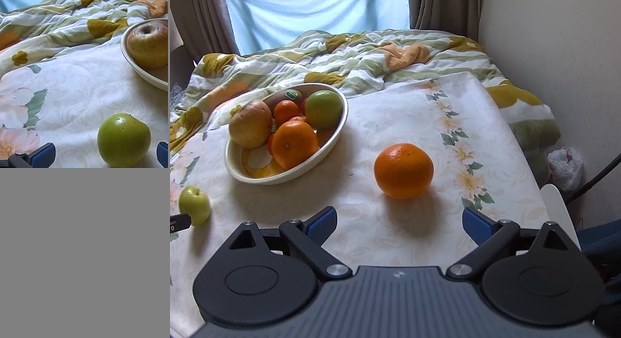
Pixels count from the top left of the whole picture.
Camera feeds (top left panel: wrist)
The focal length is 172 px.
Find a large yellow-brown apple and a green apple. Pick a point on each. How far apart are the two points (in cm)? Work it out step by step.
Large yellow-brown apple: pixel (151, 45), depth: about 20.5 cm
Green apple: pixel (124, 140), depth: about 14.8 cm
Offset across the image: about 11.5 cm
Depth offset = 20.5 - 14.8 = 5.7 cm
Total distance = sqrt(offset across the image^2 + depth offset^2) = sqrt(11.5^2 + 5.7^2) = 12.8 cm
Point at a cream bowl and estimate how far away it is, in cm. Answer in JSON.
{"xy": [161, 82], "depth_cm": 19.7}
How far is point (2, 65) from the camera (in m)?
0.558
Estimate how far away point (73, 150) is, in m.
0.194
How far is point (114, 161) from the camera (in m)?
0.154
